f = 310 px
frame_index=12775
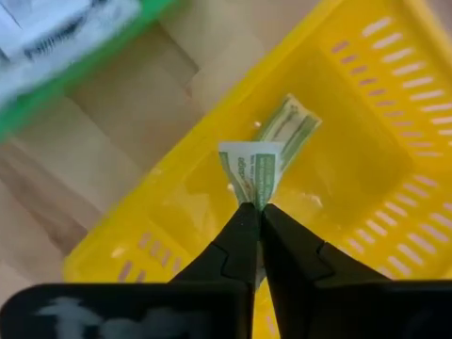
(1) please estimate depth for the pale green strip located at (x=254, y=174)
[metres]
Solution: about 0.107 metres
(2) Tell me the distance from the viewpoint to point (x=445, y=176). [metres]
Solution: about 0.144 metres
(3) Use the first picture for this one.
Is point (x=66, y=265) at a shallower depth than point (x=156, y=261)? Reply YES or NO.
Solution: YES
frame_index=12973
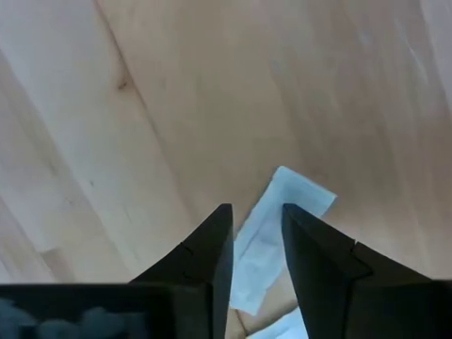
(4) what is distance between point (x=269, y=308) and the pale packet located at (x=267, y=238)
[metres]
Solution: about 0.033 metres
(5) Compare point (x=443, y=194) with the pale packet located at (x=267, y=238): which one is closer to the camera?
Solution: point (x=443, y=194)
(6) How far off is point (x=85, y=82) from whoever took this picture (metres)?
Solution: about 0.112 metres
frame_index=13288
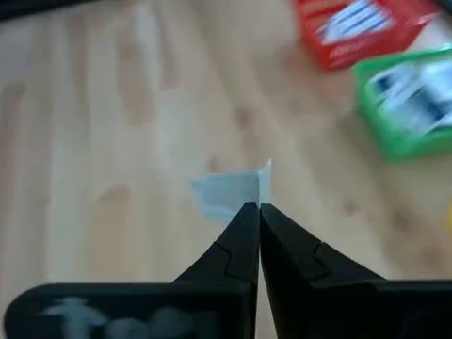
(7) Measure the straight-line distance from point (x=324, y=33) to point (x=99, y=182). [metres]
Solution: about 0.340 metres
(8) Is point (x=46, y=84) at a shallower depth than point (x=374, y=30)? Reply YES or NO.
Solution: NO
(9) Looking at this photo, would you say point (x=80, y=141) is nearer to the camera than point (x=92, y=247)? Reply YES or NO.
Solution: NO
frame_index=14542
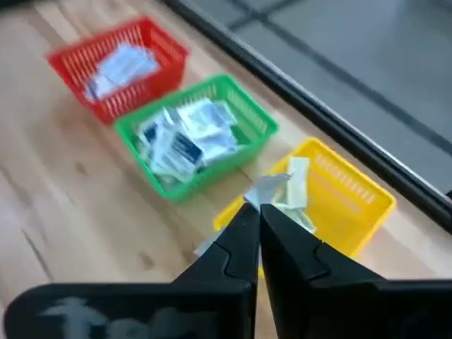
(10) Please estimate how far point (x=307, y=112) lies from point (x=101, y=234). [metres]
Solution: about 0.302 metres
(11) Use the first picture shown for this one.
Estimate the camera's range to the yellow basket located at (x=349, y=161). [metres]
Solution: about 0.163 metres
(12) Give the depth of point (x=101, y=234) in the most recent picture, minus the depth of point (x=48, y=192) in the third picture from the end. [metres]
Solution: 0.198 metres
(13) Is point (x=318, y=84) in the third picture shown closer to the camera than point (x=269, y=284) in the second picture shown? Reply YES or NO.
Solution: NO
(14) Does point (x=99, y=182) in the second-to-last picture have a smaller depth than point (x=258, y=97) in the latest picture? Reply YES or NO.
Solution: YES
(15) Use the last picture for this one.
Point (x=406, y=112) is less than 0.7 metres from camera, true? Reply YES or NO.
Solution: NO
